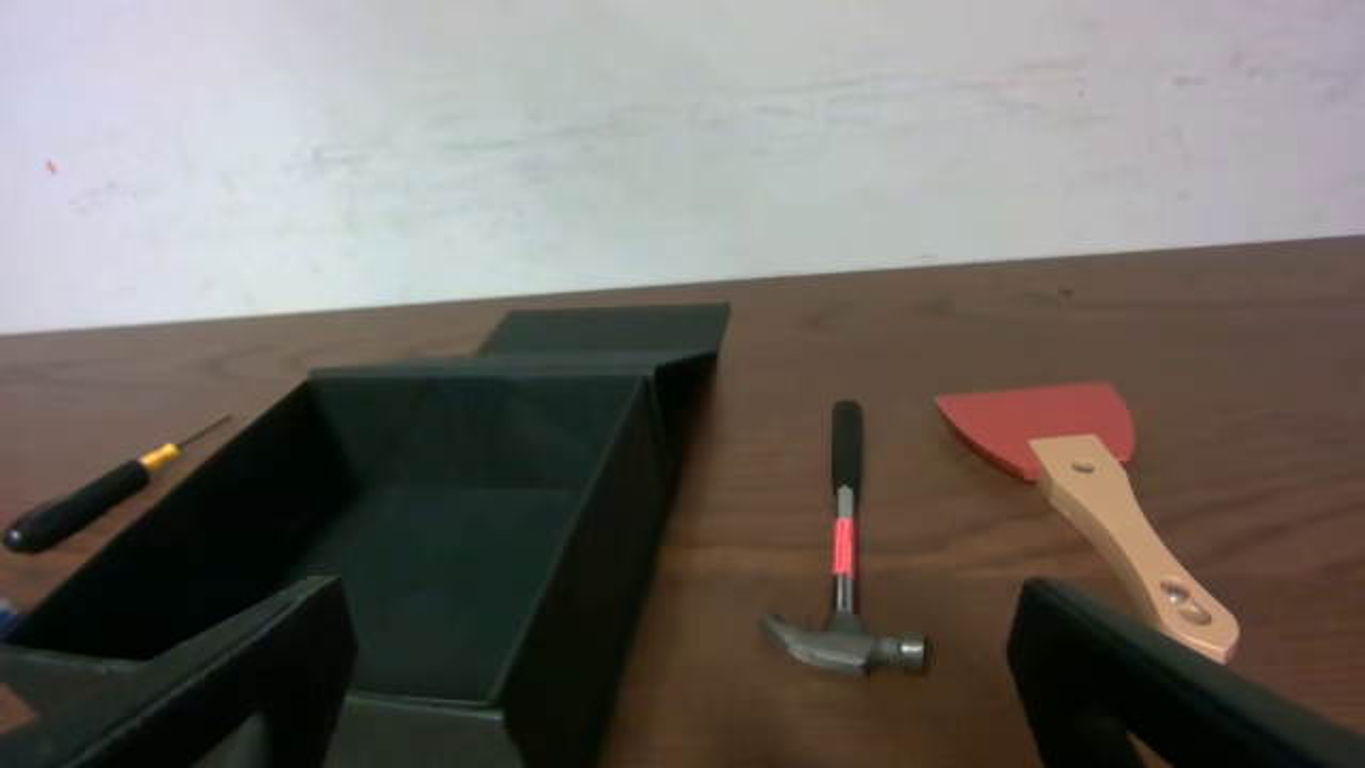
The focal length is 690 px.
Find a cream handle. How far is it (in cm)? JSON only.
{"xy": [1082, 481], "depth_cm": 32.2}
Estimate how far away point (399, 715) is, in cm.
18.5
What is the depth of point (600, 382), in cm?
32.9
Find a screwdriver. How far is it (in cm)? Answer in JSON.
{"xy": [69, 513], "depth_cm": 41.6}
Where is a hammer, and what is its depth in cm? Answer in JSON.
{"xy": [841, 649], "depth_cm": 26.9}
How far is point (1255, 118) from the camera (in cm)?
49.7
